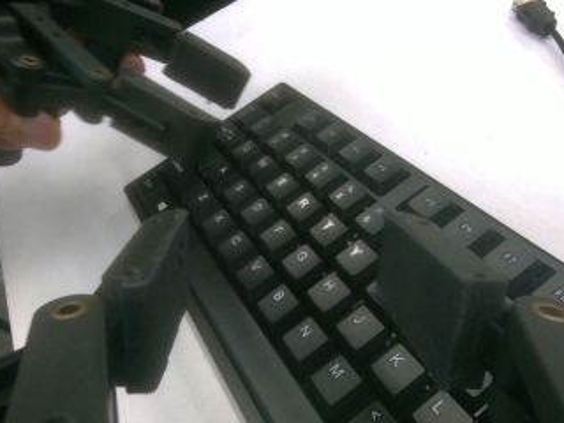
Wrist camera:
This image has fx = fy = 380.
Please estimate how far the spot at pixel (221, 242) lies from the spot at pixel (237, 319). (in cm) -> They're about 4.2 cm apart.
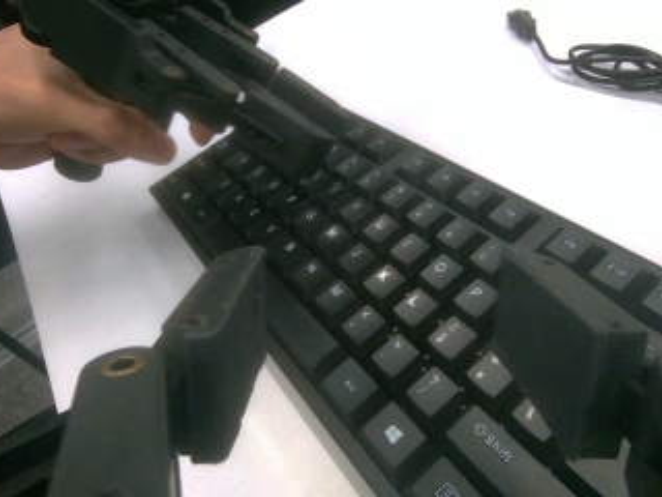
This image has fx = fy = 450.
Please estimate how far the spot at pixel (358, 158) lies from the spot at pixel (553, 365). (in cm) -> They're about 18.2 cm apart.
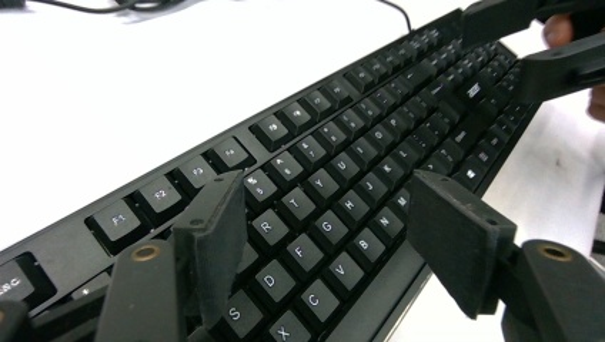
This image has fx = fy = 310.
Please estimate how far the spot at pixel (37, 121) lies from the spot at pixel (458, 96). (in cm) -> They're about 27.7 cm apart.
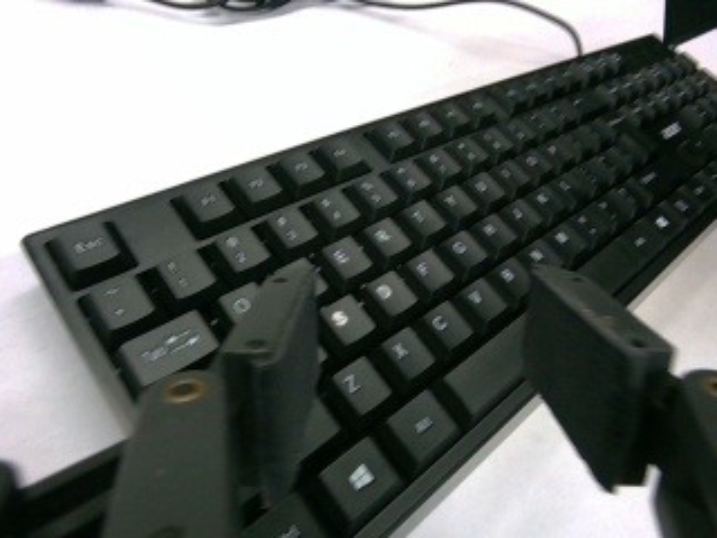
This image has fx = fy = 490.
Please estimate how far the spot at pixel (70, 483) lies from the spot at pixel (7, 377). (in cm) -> They're about 9.8 cm apart.
